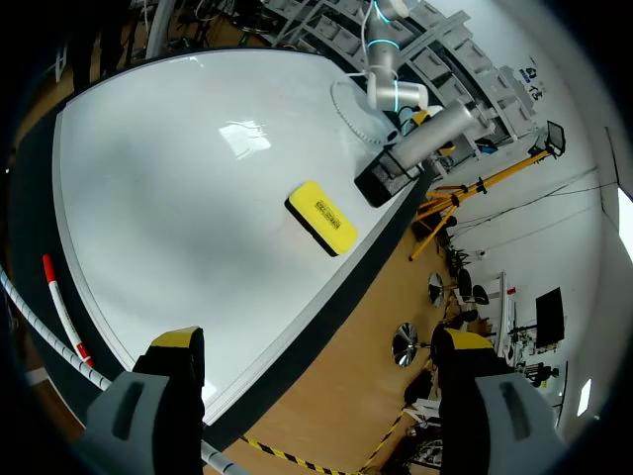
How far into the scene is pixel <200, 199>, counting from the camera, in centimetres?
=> Approximately 21.8 centimetres.
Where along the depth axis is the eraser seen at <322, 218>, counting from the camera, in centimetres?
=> About 28.1 centimetres from the camera.
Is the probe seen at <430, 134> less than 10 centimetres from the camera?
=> no
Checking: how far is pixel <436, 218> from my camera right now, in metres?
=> Depth: 1.900 metres.
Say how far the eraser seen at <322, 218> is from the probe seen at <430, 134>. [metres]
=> 0.212 metres
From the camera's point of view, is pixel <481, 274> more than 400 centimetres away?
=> no
